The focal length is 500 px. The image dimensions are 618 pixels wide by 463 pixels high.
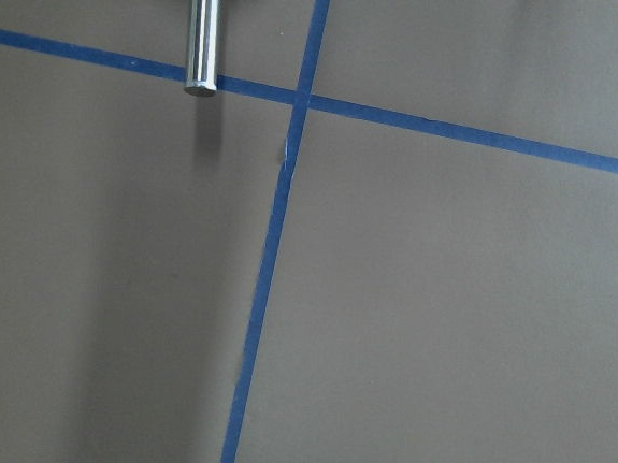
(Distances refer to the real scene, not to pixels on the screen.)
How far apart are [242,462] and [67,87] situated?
0.946 feet

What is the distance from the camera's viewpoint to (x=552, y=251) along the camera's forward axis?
0.348 metres

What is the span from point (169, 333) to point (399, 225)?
0.178 metres

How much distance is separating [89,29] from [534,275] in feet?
1.157

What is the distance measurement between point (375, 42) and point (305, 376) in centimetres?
23.8

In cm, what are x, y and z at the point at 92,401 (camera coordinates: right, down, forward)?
(-15.1, 11.9, 35.4)

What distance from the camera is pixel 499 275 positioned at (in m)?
0.349

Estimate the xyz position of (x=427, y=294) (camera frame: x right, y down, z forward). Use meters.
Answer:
(0.083, 0.045, 0.350)

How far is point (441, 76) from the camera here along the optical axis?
0.341 m

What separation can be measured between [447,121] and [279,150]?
11.8cm

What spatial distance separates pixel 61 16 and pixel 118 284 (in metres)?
0.187

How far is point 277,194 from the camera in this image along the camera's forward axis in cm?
34.6

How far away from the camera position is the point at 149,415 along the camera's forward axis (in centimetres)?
35.5

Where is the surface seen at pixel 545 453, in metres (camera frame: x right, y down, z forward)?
(0.170, 0.160, 0.356)

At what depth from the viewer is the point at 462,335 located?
352mm

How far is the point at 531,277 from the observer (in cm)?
34.9

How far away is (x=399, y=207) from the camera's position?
13.63 inches

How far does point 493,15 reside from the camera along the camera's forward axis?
0.339m
